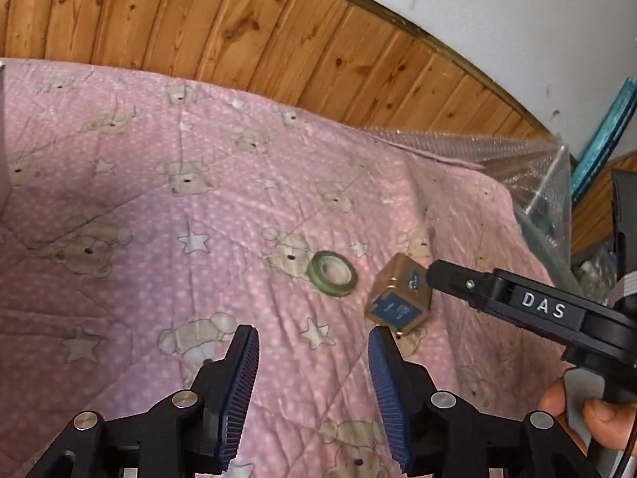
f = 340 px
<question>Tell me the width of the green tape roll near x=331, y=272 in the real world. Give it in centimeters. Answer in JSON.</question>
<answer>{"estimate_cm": 4.7}</answer>
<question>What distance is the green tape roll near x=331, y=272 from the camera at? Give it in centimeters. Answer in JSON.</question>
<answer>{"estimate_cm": 31.5}</answer>
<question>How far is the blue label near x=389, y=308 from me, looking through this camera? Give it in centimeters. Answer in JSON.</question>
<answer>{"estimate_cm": 29.2}</answer>
